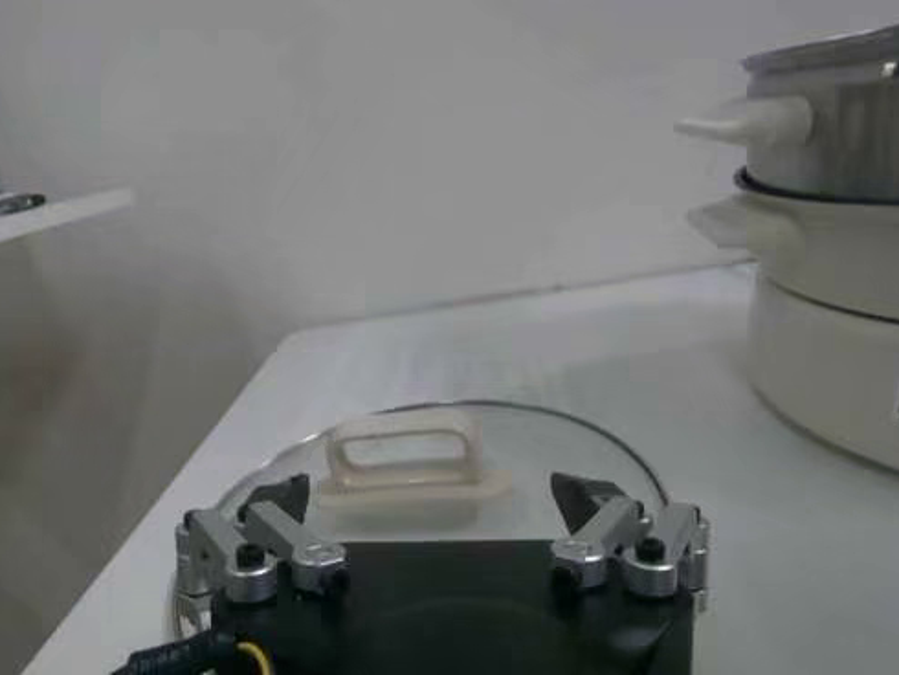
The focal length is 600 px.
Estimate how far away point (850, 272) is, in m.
0.299
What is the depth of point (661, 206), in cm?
67.0
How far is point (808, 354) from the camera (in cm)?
33.8
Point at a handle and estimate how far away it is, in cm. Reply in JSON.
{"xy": [747, 123], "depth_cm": 31.0}
